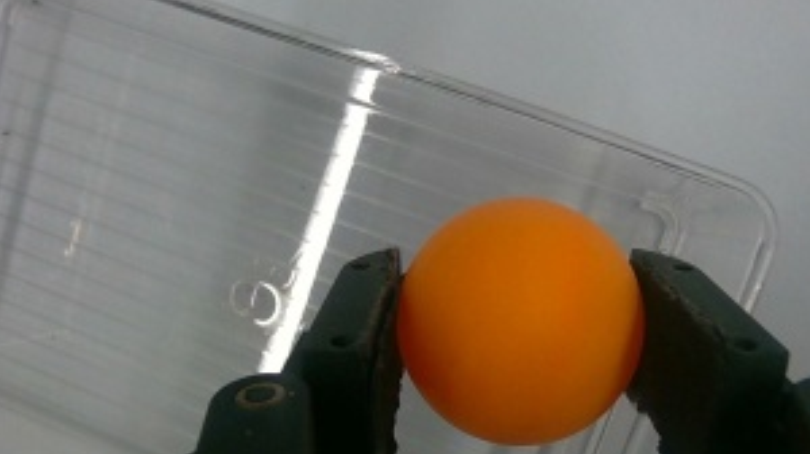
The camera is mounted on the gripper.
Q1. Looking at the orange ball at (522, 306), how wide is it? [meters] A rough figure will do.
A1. 0.03 meters

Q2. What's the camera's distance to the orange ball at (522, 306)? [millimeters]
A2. 75 millimeters

